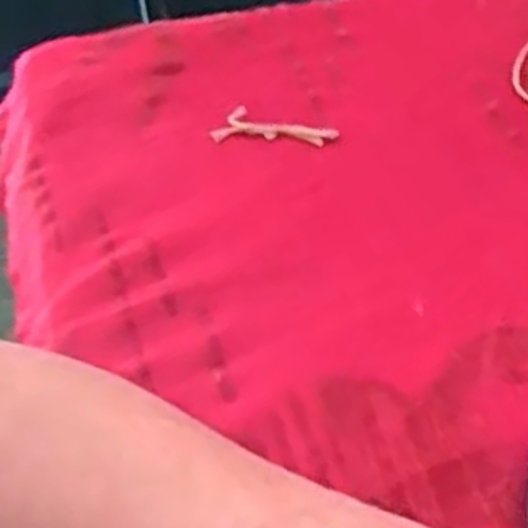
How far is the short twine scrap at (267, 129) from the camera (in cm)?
48.8
